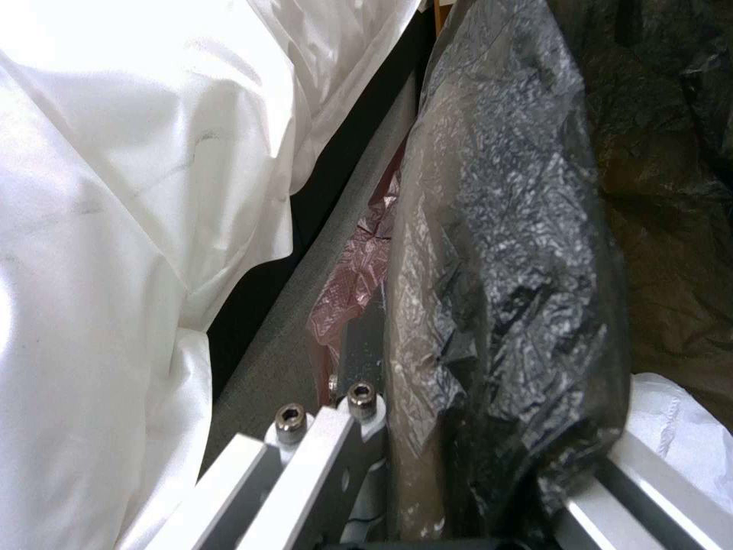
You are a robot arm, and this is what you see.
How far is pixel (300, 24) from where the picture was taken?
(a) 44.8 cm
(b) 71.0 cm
a

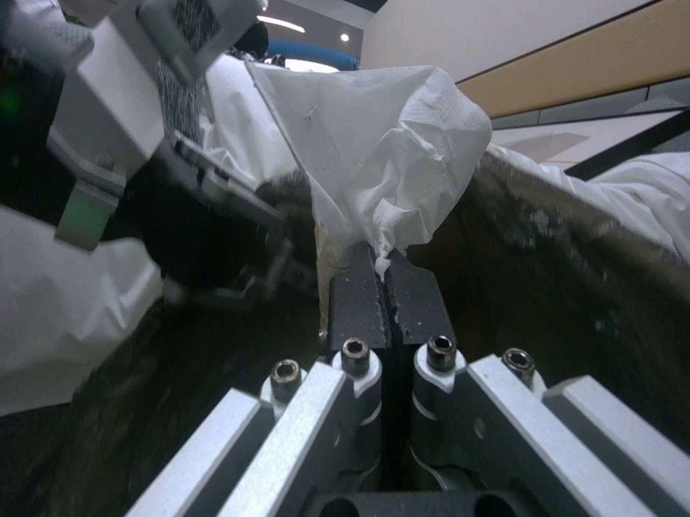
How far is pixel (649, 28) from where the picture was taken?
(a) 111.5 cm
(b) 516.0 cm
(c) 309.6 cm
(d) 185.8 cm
a

